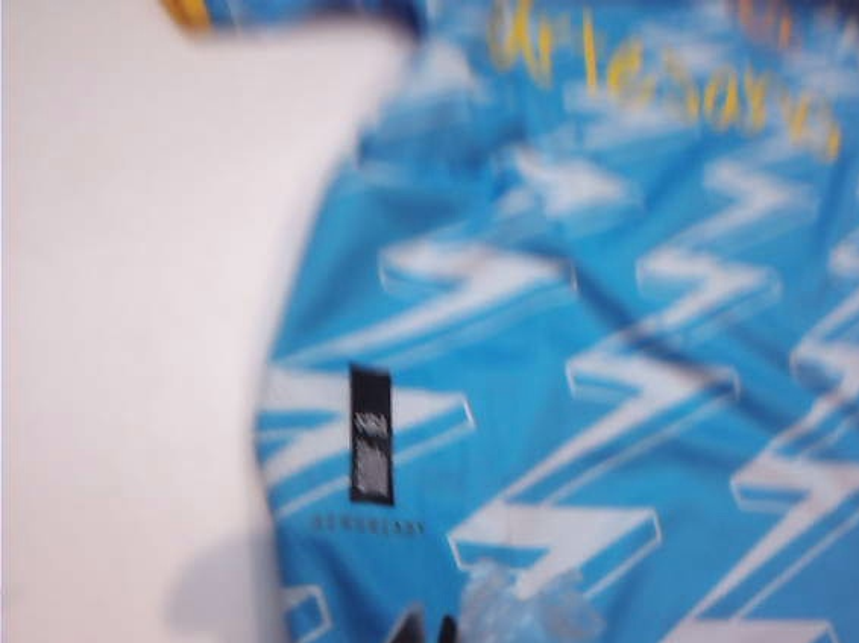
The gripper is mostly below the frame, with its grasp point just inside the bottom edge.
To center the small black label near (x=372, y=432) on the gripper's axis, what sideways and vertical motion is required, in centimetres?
3.7cm to the left, 6.0cm down
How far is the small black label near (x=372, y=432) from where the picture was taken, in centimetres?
approximately 24.4cm
